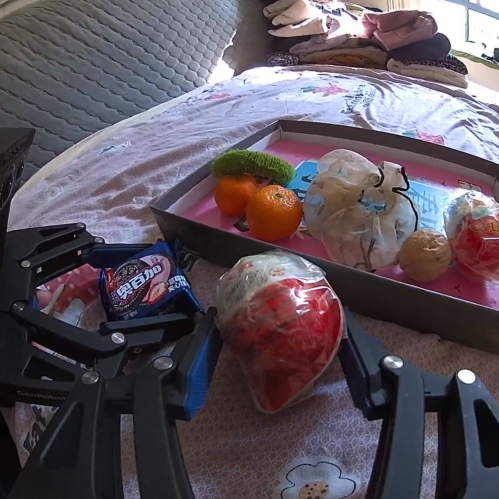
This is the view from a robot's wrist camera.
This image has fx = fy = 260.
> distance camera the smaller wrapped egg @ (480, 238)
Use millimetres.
About 118 mm.
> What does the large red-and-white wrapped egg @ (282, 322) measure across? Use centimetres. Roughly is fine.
I'd estimate 5 cm.
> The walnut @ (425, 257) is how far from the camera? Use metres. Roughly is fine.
About 0.13 m from the camera.
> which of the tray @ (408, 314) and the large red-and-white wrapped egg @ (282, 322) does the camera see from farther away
The tray sits farther back.
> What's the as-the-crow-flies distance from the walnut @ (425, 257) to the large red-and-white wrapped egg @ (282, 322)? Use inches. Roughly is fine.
About 4 in, straight-line.
